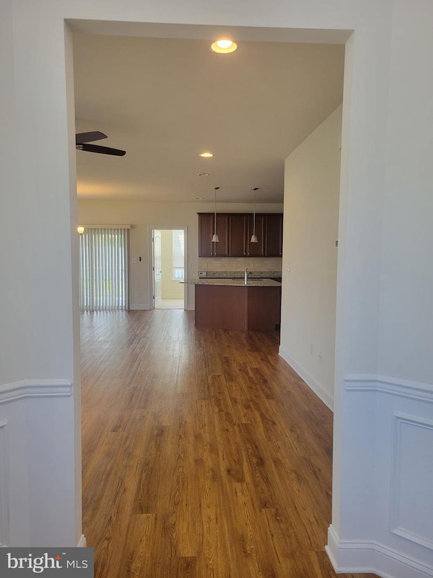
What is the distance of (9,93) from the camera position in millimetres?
1526

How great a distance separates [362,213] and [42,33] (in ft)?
5.00

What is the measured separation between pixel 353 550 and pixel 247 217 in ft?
25.7

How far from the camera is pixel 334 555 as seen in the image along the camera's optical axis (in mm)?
1769

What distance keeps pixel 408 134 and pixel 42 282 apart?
1.66 m

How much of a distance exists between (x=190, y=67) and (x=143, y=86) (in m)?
0.50

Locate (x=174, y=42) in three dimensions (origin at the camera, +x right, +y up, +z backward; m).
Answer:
(-0.25, 1.48, -2.28)

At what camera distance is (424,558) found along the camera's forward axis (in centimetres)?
162

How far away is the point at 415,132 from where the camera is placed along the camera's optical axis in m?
1.59

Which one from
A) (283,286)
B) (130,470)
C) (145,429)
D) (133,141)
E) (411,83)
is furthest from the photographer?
(283,286)

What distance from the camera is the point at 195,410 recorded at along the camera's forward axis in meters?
3.47

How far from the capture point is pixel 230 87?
9.55 feet

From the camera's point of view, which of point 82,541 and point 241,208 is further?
point 241,208

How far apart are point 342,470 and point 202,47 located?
2.47 meters

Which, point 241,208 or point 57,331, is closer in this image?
point 57,331

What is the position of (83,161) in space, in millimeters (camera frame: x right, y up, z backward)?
(-1839, 1759, -5254)

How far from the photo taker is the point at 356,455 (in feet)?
5.71

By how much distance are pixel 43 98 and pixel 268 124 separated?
2657 mm

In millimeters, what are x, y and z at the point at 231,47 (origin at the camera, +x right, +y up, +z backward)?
(88, 1462, -2307)

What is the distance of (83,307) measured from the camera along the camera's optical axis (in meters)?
9.45

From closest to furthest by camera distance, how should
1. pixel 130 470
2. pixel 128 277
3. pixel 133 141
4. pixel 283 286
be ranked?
pixel 130 470
pixel 133 141
pixel 283 286
pixel 128 277

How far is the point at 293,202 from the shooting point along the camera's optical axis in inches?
193
